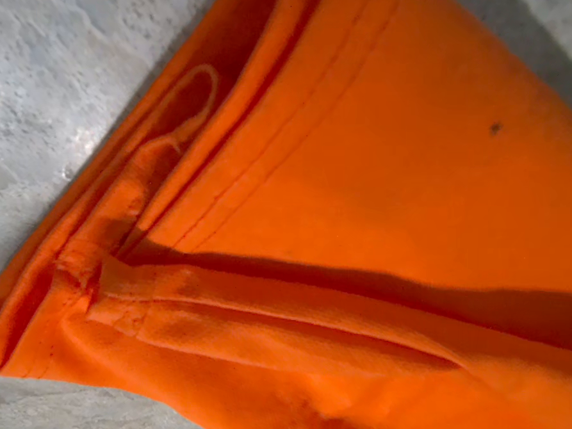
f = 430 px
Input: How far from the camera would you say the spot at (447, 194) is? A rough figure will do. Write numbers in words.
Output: thirteen centimetres
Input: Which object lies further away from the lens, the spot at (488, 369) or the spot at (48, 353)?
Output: the spot at (488, 369)
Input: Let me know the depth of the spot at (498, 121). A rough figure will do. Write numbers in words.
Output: eleven centimetres
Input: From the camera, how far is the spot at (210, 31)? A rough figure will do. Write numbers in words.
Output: nine centimetres
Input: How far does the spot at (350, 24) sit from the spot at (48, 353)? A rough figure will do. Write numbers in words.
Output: twelve centimetres
